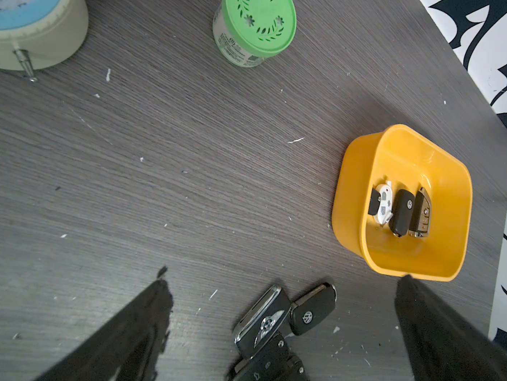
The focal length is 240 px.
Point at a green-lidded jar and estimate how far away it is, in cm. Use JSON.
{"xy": [254, 20], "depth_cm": 20.6}
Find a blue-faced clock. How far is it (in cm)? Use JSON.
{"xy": [0, 4], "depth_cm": 12.6}
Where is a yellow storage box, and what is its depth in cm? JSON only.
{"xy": [348, 188], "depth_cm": 28.9}
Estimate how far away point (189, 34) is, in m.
0.23
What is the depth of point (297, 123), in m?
0.29
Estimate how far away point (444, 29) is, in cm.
49.8
